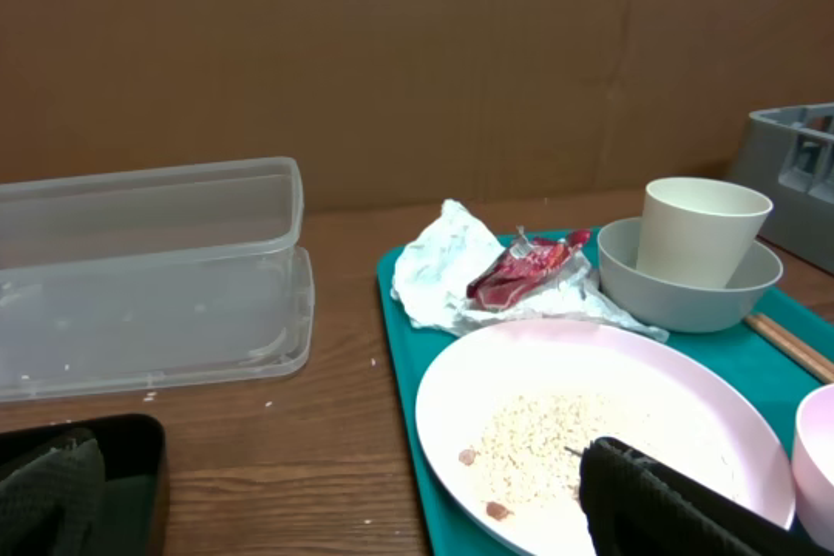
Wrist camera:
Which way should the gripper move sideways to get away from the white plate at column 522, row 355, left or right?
Left.
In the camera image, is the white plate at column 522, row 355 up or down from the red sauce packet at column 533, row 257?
Down.
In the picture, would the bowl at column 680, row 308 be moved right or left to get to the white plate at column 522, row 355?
Left.
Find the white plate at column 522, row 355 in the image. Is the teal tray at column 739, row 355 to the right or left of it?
Right.
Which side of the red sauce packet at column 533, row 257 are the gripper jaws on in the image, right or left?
Left.
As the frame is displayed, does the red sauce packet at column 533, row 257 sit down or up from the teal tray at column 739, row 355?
Up.
